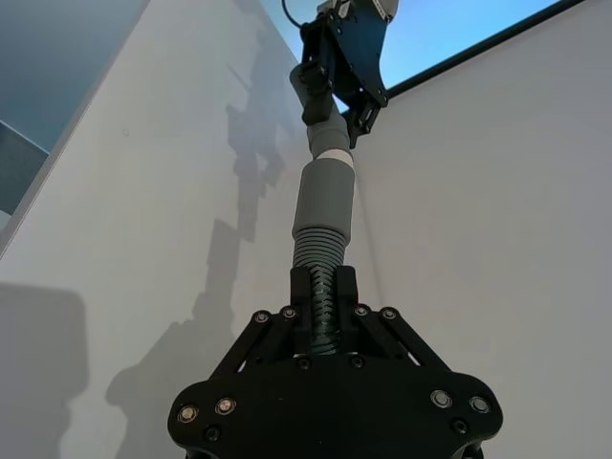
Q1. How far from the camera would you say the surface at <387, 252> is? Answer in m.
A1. Depth: 0.745 m.

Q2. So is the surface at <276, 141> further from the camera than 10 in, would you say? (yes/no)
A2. Yes

